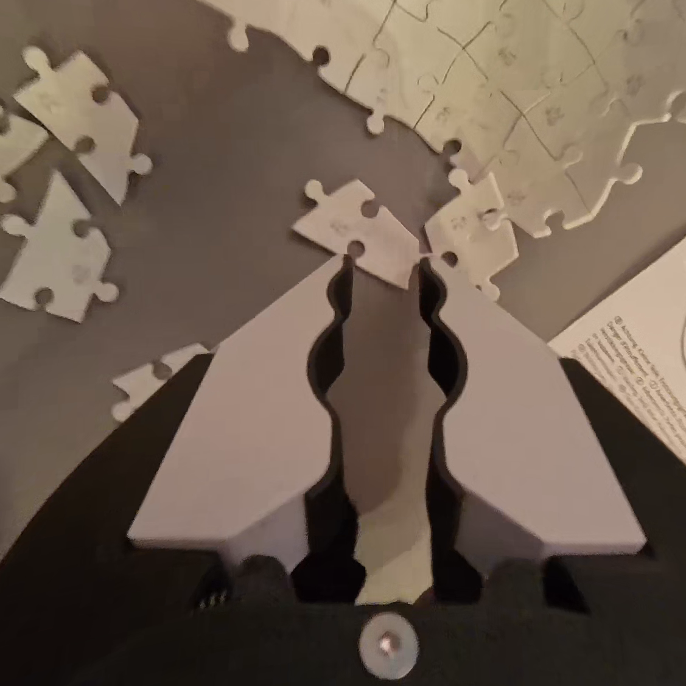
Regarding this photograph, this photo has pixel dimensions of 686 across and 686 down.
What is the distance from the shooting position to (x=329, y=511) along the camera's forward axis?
0.076 m

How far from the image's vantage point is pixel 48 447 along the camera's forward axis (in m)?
0.163

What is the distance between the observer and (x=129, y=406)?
160 mm

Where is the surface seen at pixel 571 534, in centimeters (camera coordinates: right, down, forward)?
(3.0, 2.5, 6.4)

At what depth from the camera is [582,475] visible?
0.232 ft

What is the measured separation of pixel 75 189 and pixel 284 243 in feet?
0.207

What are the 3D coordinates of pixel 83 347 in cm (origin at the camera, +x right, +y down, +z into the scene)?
(-7.8, 0.0, 15.9)

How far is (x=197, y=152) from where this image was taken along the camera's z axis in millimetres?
151

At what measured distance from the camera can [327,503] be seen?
74mm

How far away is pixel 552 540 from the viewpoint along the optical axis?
0.208 ft

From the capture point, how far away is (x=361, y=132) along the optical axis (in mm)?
151

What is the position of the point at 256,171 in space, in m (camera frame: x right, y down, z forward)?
(-0.026, -0.054, 0.152)

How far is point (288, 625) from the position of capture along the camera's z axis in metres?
0.054
